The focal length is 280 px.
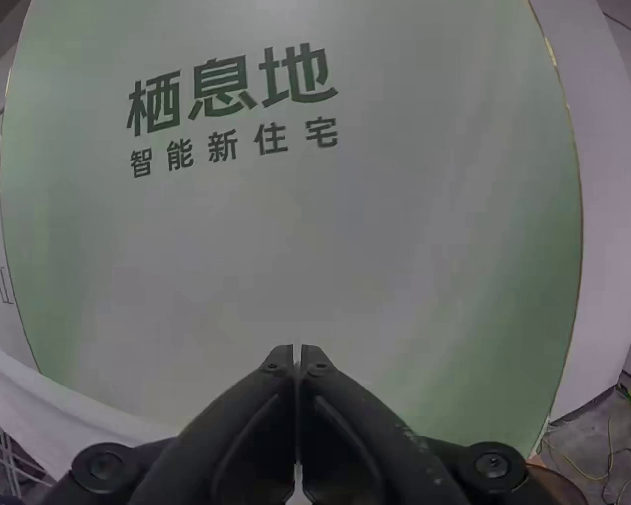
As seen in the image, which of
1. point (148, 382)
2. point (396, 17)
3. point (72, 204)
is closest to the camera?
point (396, 17)

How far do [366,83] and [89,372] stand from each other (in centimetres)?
68.9

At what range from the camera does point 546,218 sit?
33.7cm

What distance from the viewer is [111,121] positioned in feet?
1.043

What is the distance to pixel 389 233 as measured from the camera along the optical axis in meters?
0.345

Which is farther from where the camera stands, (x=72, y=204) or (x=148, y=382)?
(x=148, y=382)

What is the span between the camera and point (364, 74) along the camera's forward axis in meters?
0.312

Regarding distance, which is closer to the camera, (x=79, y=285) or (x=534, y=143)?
(x=534, y=143)

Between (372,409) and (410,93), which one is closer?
(372,409)

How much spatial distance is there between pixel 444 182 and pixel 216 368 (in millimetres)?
417

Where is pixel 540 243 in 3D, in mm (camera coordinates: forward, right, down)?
(343, 353, -6)

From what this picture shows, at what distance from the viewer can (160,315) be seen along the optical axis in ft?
1.204

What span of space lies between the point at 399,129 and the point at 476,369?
38.0 cm

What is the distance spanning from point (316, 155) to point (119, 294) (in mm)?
364

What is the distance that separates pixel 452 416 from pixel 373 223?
0.363 metres

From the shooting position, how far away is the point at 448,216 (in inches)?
13.39

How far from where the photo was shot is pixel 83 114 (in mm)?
313

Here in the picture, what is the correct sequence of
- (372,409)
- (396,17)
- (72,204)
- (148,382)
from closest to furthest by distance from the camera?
(372,409), (396,17), (72,204), (148,382)

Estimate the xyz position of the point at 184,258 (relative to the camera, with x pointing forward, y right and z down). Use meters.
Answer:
(0.353, -0.178, 0.011)

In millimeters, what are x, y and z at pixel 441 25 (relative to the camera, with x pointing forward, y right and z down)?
(294, 197, -333)

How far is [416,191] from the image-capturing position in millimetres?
336

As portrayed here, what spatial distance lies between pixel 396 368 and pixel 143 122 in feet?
1.684

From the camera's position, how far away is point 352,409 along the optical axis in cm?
6.9
